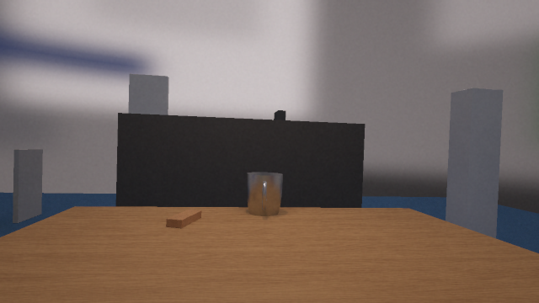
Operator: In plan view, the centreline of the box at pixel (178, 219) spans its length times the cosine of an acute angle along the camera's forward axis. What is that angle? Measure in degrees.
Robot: 11 degrees
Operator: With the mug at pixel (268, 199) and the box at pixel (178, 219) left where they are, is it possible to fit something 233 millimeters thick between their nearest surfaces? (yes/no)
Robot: no
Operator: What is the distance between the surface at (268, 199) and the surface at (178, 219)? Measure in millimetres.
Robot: 219 millimeters
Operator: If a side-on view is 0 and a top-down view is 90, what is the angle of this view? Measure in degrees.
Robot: 1 degree
